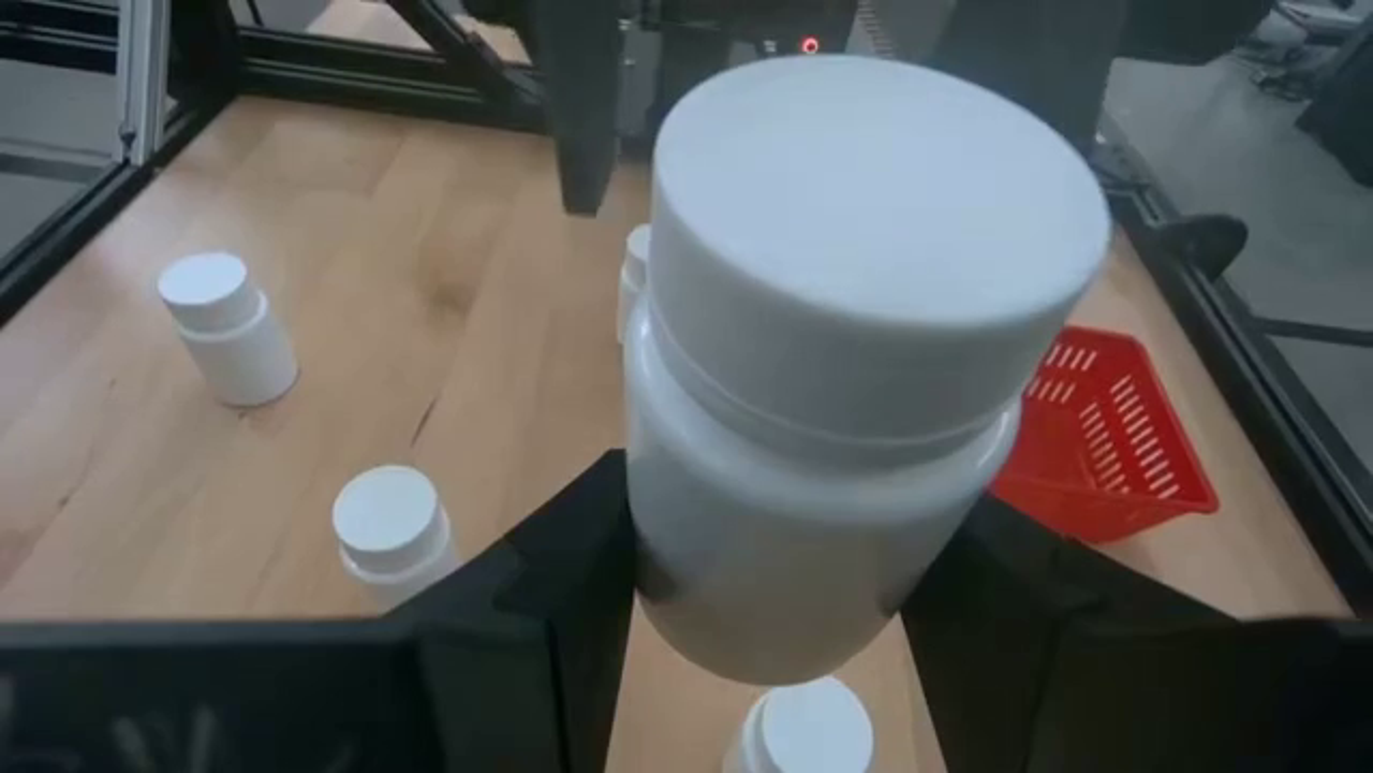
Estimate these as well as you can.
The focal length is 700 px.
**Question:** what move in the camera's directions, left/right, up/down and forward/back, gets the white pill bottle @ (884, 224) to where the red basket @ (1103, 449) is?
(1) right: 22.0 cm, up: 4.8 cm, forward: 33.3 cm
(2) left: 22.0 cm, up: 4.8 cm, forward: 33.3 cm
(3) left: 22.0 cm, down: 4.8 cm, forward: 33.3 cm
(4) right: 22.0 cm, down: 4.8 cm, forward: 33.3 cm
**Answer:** (4)

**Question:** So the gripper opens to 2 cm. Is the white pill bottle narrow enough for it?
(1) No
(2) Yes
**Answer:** (1)

